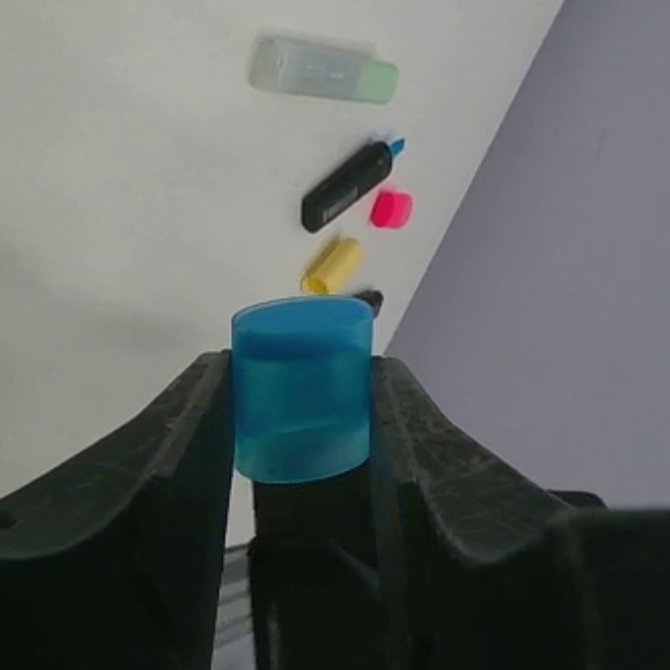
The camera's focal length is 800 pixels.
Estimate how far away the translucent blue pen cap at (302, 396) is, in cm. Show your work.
Actual span ~ 3.3 cm
Opposite edges: (302, 299), (302, 482)
Apparent span = 482 - 299 = 183 px
Depth = focal length * actual span / apparent span = 800 * 3.3 / 183 = 14.4 cm
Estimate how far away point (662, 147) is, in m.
0.721
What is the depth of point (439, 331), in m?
0.752
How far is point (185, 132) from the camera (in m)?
0.330
